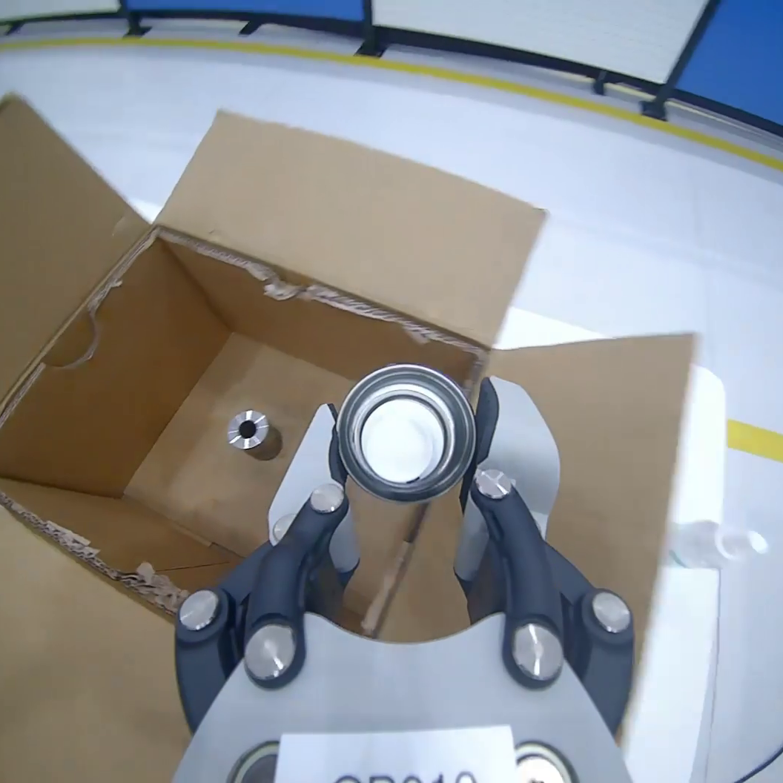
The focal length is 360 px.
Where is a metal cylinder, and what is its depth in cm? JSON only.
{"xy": [251, 433], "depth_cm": 34.8}
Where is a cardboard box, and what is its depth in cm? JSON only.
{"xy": [298, 262], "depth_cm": 27.5}
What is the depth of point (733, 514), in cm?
92.3
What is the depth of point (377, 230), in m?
0.276
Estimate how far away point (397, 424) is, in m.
0.104
